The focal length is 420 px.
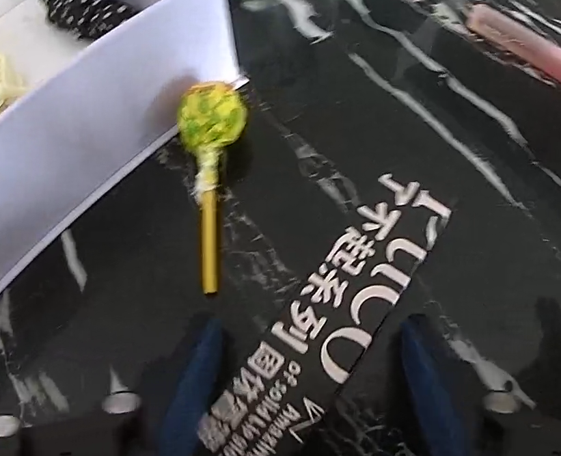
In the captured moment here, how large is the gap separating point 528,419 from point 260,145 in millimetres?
134

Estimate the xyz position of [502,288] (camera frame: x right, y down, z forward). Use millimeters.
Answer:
(76, 22, 130)

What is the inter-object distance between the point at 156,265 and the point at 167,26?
84mm

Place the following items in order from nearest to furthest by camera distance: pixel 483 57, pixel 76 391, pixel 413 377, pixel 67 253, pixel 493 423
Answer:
pixel 493 423 < pixel 413 377 < pixel 76 391 < pixel 67 253 < pixel 483 57

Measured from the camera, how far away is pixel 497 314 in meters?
0.126

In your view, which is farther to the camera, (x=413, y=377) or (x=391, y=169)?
(x=391, y=169)

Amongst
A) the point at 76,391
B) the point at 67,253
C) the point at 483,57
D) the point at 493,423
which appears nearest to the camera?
the point at 493,423

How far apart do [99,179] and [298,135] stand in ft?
0.267

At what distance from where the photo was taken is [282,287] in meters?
0.136

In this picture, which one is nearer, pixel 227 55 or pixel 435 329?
pixel 435 329

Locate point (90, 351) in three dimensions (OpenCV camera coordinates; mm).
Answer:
(-65, 42, 129)

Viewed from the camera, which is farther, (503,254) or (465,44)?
(465,44)

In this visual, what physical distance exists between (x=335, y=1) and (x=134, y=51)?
133 millimetres

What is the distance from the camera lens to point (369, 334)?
12.7 centimetres

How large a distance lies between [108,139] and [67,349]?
77 millimetres

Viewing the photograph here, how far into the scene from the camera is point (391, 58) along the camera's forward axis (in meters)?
0.185

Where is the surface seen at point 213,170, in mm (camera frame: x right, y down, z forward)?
(-24, -20, 147)

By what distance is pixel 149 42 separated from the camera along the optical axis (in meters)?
0.130

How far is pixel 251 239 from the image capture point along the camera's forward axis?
0.145 meters

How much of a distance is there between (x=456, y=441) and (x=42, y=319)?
0.139m

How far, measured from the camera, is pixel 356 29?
197 mm

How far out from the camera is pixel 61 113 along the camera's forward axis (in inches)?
4.76

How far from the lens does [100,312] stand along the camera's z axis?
0.136 meters
